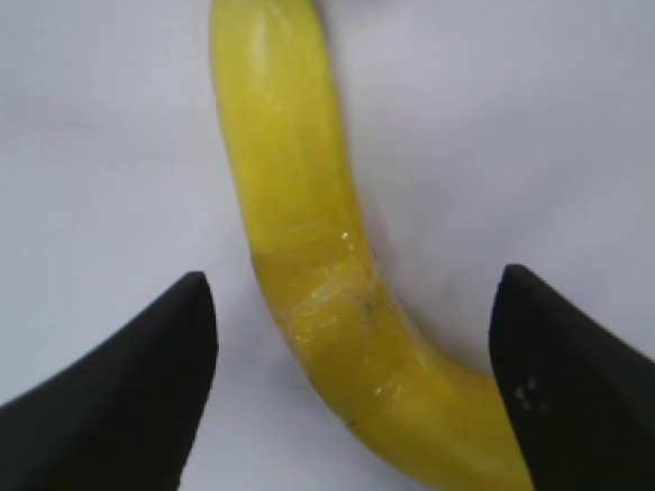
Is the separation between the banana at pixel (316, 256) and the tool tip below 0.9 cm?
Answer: no
